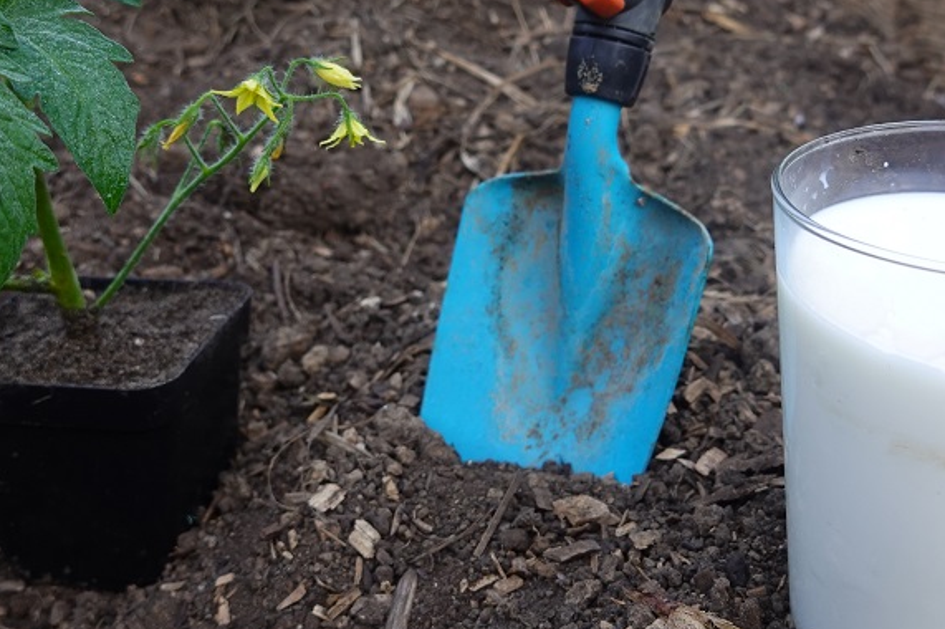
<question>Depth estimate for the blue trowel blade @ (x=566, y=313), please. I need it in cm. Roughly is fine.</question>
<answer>45 cm</answer>
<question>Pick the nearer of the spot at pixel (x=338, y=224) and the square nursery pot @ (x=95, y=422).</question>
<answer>the square nursery pot @ (x=95, y=422)</answer>
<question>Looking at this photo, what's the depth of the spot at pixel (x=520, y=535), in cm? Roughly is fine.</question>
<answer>40 cm</answer>
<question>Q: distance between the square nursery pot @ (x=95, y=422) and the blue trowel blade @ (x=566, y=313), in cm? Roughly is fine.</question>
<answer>13 cm</answer>
